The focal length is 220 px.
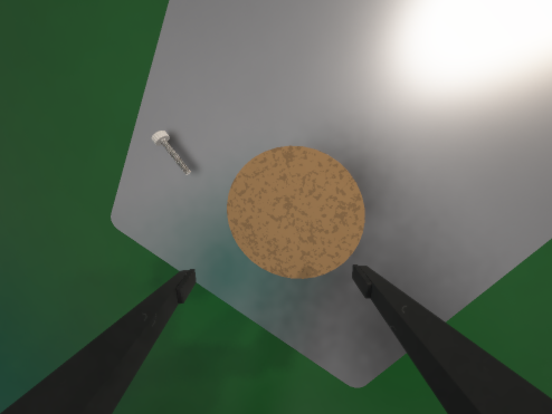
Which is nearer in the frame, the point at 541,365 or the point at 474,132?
the point at 474,132

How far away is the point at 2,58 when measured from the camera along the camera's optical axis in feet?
0.630

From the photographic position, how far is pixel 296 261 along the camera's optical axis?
0.565ft

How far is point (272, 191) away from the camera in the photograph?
0.529ft

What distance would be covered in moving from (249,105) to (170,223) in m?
0.122

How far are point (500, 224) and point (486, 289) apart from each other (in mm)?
46

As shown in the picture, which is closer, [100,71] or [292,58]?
[292,58]

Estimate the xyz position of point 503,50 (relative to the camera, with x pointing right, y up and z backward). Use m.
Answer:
(0.117, 0.081, -0.116)

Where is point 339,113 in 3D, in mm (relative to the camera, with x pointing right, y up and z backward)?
(40, 60, -141)

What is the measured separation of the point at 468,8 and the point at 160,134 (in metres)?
0.196

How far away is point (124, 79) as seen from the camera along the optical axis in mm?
171

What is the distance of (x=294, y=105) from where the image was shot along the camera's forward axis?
14.6 centimetres

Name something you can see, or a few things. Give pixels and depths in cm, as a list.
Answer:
- bolt (163, 140): 16.7 cm
- coaster (295, 212): 16.1 cm

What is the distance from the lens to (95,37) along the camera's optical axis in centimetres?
16.7

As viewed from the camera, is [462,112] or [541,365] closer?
[462,112]

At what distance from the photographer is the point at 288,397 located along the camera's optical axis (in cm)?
22.3

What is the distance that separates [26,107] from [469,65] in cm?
34.2

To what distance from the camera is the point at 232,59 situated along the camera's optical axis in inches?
5.79
